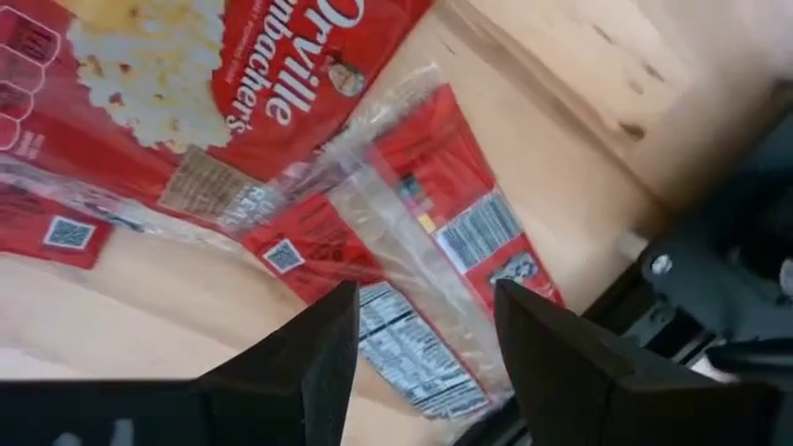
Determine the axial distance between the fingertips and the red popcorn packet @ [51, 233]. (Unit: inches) 1.8 inches.
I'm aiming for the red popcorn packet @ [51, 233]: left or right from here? Left.
